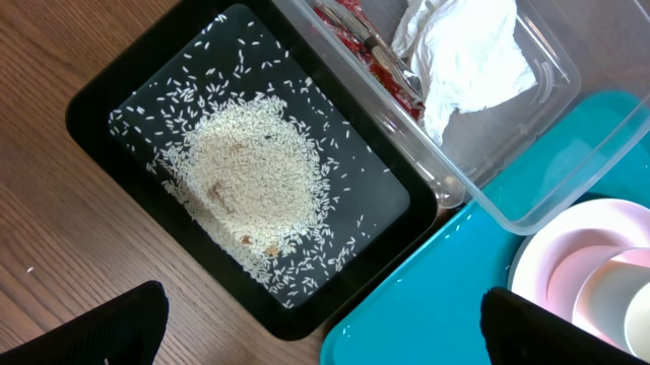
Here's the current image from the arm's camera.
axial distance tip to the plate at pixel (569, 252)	8 inches
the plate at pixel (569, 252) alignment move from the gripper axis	Right 10 inches, down 5 inches
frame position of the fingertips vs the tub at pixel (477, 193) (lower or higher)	Lower
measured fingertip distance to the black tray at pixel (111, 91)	11 inches
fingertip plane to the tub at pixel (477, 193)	7 inches
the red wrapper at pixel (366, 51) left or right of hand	Right
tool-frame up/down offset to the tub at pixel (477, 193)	Down 2 inches
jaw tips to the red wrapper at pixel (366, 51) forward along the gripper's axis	9 inches
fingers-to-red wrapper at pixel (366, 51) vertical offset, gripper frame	Up 2 inches
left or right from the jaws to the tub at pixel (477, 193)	Right
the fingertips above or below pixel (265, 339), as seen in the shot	Above
